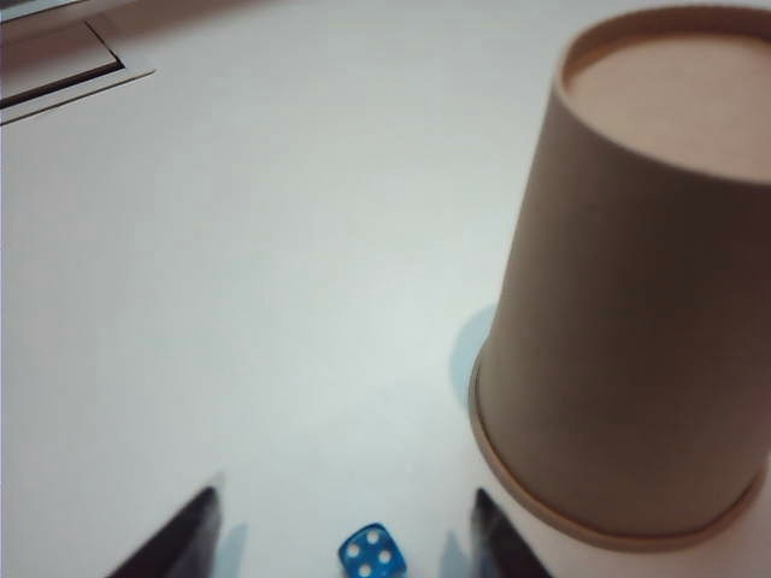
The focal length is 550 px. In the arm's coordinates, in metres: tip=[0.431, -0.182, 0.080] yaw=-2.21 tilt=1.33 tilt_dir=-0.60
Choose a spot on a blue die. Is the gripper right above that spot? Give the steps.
Blue die: pixel (372, 556)
Where the gripper would land: (369, 567)
Gap right in the image ~ 0.000 m
Gap up in the image ~ 0.003 m
Image right, in the arm's axes = (cos(yaw), sin(yaw)) = (cos(-2.21), sin(-2.21)) = (-0.597, -0.803)
Image up, in the arm's axes = (-sin(yaw), cos(yaw)) = (0.803, -0.597)
Move = gap right * image right + gap up * image up = 0.000 * (-0.597, -0.803) + 0.003 * (0.803, -0.597) = (0.002, -0.002) m
Target = tip + move = (0.431, -0.182) + (0.002, -0.002) = (0.433, -0.184) m
Distance to move = sqrt(0.002**2 + (-0.002)**2) = 0.003 m
Lined up (within 0.02 m)? 0.003 < 0.02, so yes
